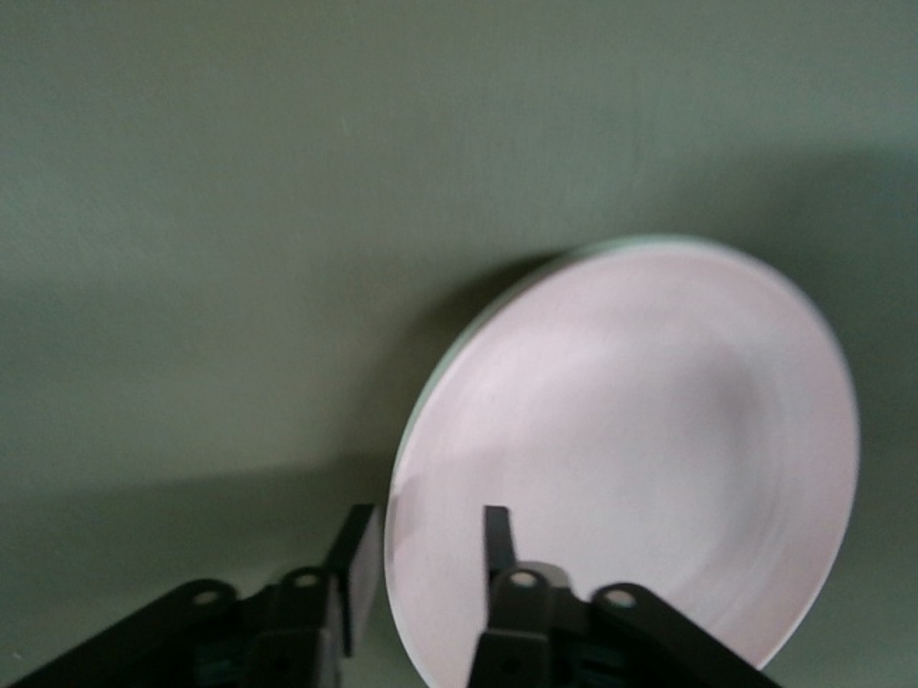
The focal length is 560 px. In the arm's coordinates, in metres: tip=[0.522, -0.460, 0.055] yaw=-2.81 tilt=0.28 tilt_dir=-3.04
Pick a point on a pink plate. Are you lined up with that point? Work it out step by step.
Pink plate: pixel (649, 400)
Spot straight below the gripper: (419, 539)
Gap right in the picture ≈ 0.084 m
Gap up in the picture ≈ 0.038 m
Picture right, in the arm's axes = (cos(yaw), sin(yaw)) = (cos(-2.81), sin(-2.81)) = (-0.946, -0.326)
Picture up, in the arm's axes = (-sin(yaw), cos(yaw)) = (0.326, -0.946)
Move = gap right * picture right + gap up * picture up = 0.084 * (-0.946, -0.326) + 0.038 * (0.326, -0.946) = (-0.067, -0.063) m
Goal = tip + move = (0.522, -0.460) + (-0.067, -0.063) = (0.455, -0.523) m
Distance to move = sqrt((-0.067)^2 + (-0.063)^2) = 0.092 m
Lined up (within 0.02 m)? 0.092 >= 0.02, so no
